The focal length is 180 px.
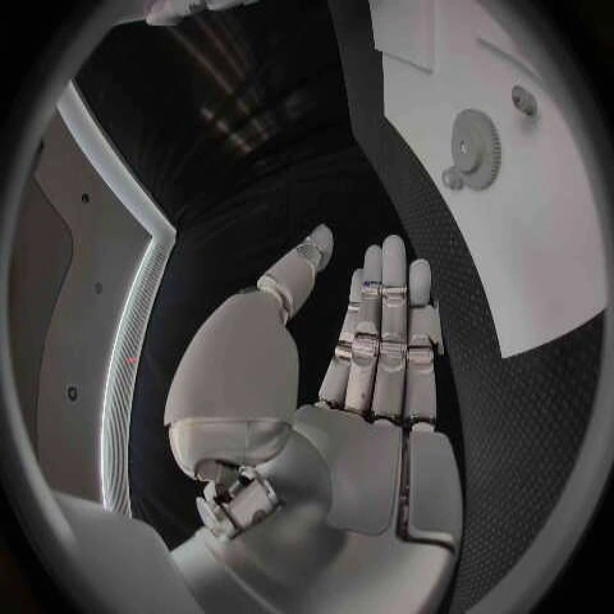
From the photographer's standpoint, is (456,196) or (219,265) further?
(219,265)

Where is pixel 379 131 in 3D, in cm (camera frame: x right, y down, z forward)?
(14.2, -29.1, 27.5)

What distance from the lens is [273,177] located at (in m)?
1.08

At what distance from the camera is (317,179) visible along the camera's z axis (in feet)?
3.05

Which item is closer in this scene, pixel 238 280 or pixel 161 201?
pixel 238 280

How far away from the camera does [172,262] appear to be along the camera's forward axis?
1270 millimetres

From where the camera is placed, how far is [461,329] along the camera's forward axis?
6.77 inches

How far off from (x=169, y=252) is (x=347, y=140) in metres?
1.67

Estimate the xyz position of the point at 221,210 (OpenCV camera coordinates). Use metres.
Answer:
(-0.683, -0.605, 1.187)

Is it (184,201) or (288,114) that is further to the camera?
(184,201)

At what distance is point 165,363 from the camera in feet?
3.05

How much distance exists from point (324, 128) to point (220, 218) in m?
0.91

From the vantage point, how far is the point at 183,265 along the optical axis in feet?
3.84

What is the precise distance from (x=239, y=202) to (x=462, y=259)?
1.31 meters

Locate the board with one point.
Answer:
(537,244)

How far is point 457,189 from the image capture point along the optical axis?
0.398 ft

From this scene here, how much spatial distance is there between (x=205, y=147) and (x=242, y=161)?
302 mm

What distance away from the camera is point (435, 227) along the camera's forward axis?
0.19m
